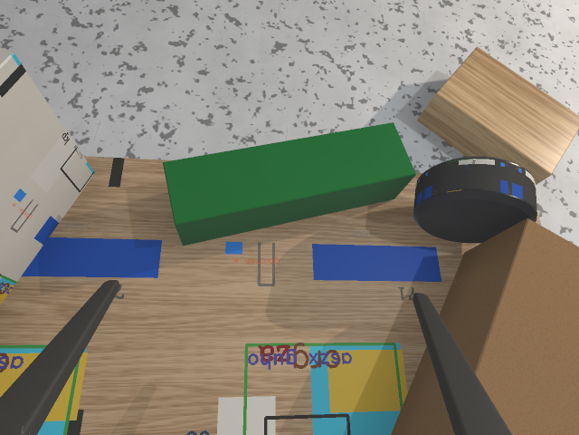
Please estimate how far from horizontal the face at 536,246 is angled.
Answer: 0 deg
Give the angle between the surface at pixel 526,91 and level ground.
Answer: 0 deg
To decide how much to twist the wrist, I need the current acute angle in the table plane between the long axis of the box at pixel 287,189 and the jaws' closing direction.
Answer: 18 deg
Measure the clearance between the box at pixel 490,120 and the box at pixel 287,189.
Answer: 6.0 centimetres
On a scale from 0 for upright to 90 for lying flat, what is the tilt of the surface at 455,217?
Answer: 0 deg
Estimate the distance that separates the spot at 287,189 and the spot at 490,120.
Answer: 19.7 centimetres
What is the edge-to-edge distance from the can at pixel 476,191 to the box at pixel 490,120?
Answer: 4.0 centimetres
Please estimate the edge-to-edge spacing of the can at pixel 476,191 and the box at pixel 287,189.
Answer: 0.5 centimetres
